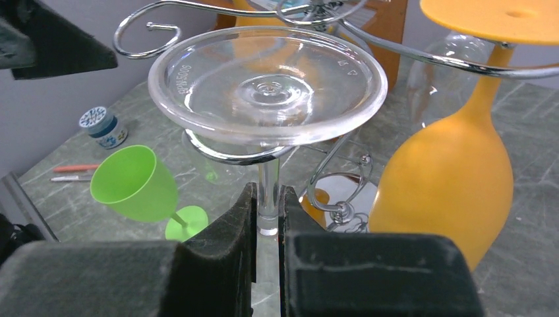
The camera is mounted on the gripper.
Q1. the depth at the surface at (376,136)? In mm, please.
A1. 501 mm

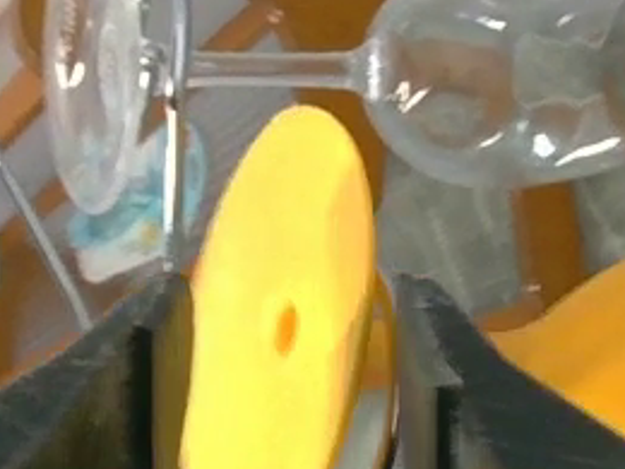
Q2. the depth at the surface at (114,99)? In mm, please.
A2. 239 mm

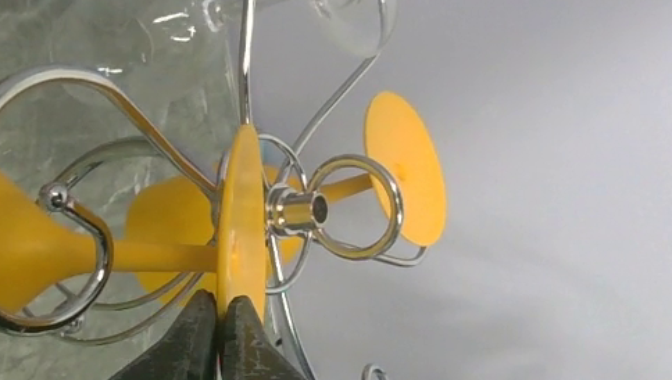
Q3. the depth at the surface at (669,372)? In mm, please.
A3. 641 mm

